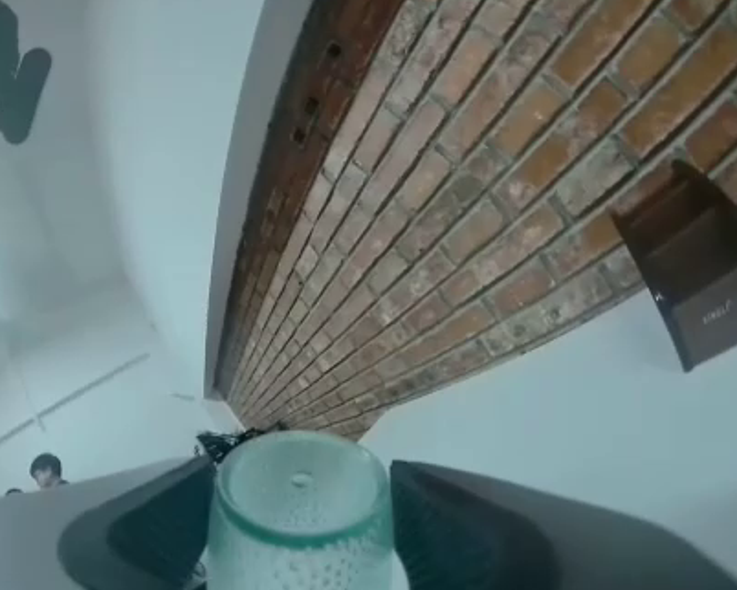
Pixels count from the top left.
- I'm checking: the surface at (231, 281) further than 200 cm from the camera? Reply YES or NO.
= NO
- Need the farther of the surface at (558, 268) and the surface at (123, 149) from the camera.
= surface at (123, 149)
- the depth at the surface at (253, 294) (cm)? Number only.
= 97.7
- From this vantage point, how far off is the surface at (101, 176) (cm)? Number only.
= 141.0
